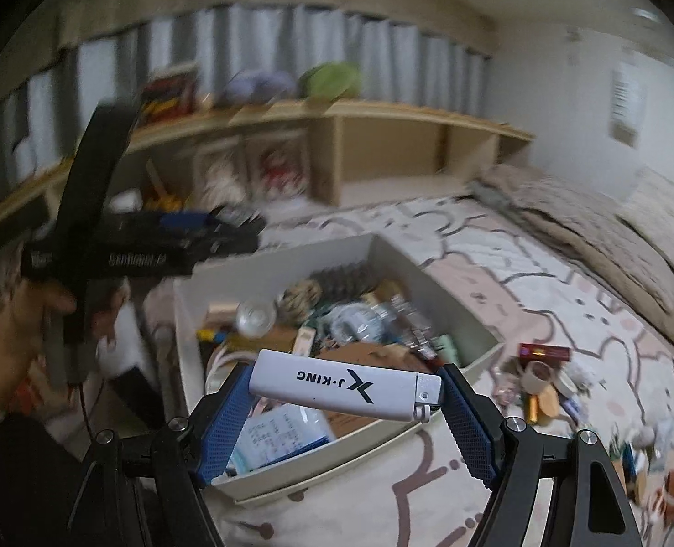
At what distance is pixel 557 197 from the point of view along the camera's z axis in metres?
0.67

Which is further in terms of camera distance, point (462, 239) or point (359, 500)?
point (462, 239)

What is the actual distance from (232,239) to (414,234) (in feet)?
1.90

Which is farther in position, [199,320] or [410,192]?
[410,192]

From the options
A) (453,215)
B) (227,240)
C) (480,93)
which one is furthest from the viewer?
(480,93)

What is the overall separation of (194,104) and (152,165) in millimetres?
288

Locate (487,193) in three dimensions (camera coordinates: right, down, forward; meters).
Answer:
(0.536, -0.297, 0.884)

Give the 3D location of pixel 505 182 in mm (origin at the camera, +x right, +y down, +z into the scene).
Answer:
(597, -337, 842)

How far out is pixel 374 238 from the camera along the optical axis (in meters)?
0.45

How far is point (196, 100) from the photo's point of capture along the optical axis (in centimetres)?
43.9

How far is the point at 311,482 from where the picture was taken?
21.2cm

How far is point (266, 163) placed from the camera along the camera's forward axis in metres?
0.71

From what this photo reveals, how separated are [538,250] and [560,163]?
0.66 meters

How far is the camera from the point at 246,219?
0.655 feet

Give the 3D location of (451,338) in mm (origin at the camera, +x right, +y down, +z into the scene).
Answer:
(147, 82, 333)

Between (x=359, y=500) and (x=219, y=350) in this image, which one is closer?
(x=359, y=500)

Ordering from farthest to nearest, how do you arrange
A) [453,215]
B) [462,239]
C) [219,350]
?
[453,215]
[462,239]
[219,350]

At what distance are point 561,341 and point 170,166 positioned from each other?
967mm

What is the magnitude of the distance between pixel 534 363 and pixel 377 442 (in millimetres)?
256

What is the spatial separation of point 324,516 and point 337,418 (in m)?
0.11

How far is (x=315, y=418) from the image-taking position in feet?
0.76

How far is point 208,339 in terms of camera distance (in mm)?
359

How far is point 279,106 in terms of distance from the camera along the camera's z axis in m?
0.52
